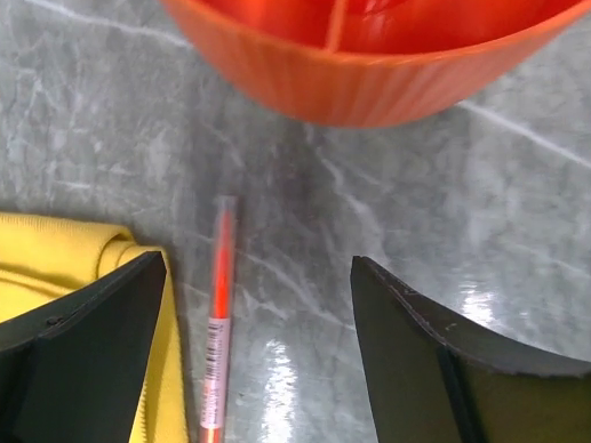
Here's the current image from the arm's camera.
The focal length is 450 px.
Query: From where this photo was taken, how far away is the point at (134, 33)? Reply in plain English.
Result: The picture puts the point at (134, 33) at a depth of 7.7 inches.
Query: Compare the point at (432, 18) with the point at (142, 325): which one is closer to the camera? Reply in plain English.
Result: Between the point at (432, 18) and the point at (142, 325), the one closer to the camera is the point at (142, 325).
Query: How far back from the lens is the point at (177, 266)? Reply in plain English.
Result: The point at (177, 266) sits 7.8 inches from the camera.
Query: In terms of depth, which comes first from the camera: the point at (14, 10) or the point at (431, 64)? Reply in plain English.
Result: Of the two, the point at (14, 10) and the point at (431, 64), the one nearest the camera is the point at (431, 64).
